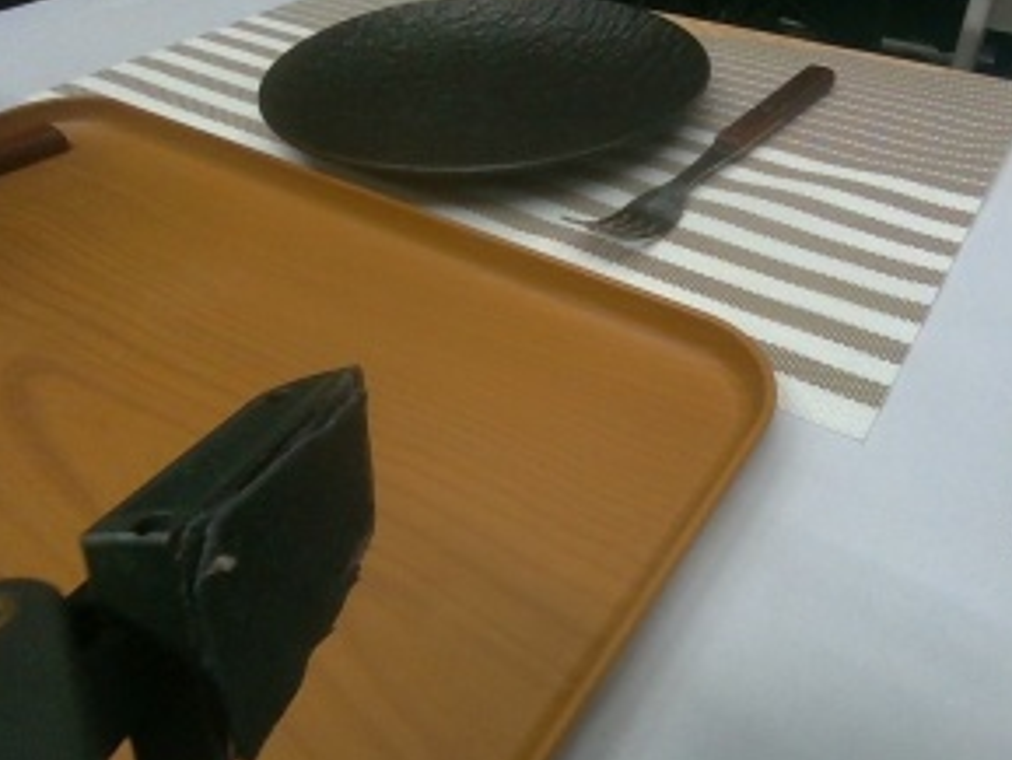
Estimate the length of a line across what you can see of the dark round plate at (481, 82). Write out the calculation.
Real size ≈ 20.4 cm
Edges: (260, 98), (707, 68)
Apparent size = √((707 - 260)² + (98 - 68)²) = 448 px
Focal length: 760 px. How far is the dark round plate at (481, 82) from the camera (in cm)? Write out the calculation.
Distance = focal length · real size / apparent size = 760 · 20.4 / 448 = 34.6 cm
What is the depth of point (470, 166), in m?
0.298
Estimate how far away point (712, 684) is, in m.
0.167
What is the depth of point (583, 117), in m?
0.346
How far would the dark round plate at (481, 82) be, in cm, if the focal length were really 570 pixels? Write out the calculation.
Distance = focal length · real size / apparent size = 570 · 20.4 / 448 = 26.0 cm
